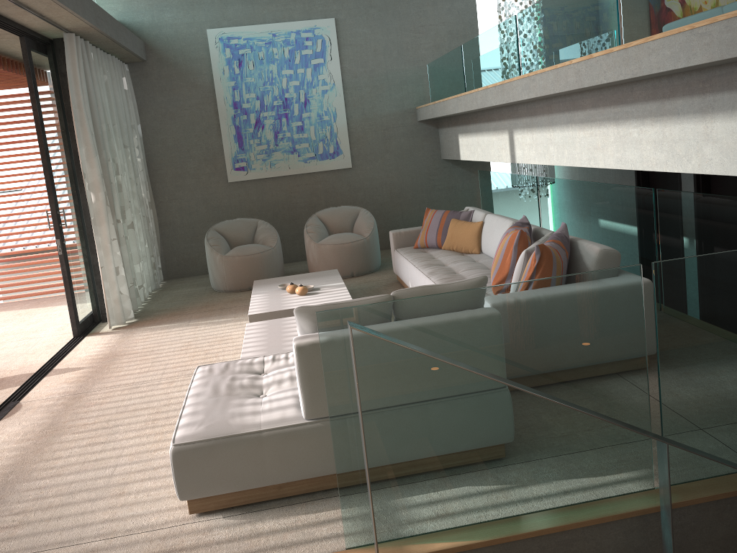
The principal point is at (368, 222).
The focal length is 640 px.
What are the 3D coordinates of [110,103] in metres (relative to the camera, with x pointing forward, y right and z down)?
(7.25, -2.94, -1.37)

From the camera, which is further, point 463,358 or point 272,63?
point 272,63

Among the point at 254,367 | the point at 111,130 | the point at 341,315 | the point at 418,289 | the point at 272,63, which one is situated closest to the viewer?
the point at 341,315

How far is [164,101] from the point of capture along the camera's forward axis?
8520mm

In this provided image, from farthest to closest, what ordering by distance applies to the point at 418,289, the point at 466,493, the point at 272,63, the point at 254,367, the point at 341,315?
the point at 272,63, the point at 254,367, the point at 418,289, the point at 466,493, the point at 341,315

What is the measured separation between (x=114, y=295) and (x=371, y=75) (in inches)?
178

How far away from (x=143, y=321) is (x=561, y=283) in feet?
17.0

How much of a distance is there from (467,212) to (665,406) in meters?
3.98

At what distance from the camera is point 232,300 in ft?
23.3

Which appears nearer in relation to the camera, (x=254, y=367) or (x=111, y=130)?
(x=254, y=367)

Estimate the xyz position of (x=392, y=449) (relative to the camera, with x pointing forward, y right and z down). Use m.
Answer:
(2.52, 0.10, 0.90)

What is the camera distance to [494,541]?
250cm

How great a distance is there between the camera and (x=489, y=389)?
254 cm

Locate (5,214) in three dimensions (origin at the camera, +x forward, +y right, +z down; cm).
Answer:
(845, -483, -11)

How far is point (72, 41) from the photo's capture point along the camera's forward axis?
6129 millimetres

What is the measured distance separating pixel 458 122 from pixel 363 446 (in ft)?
20.6

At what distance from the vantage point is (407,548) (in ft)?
8.21

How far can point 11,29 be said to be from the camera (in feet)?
18.3

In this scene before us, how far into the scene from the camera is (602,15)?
4.19 m

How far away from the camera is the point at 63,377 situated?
509 cm

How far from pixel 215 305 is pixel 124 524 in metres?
4.11

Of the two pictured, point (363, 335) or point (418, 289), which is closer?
point (363, 335)

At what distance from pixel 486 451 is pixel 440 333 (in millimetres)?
540
